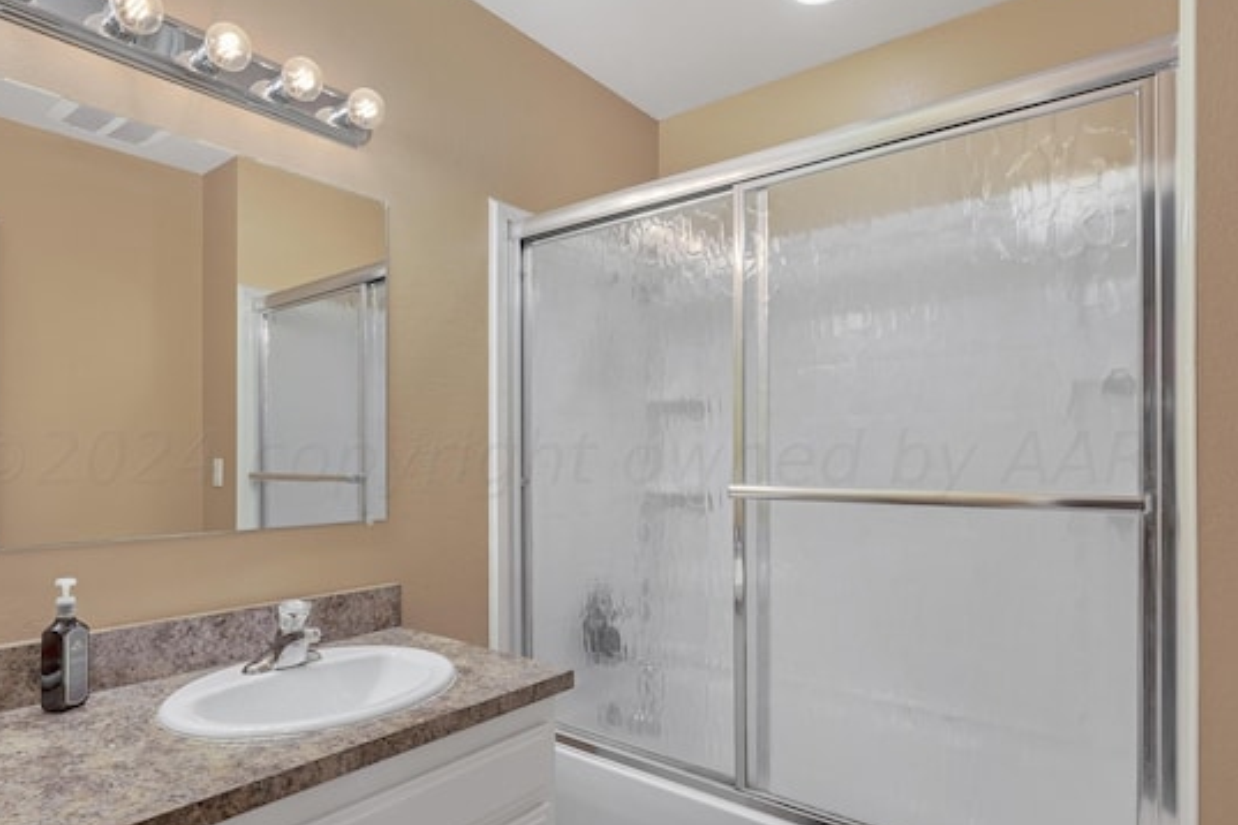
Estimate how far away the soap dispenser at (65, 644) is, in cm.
113.6
